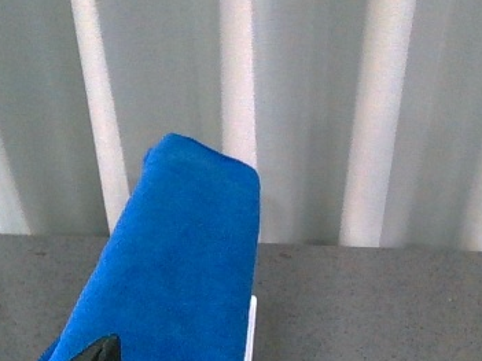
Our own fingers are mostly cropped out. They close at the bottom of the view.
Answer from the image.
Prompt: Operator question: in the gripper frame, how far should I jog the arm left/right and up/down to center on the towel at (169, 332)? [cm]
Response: 7.8 left, then 13.0 down

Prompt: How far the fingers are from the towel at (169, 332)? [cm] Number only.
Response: 22.5

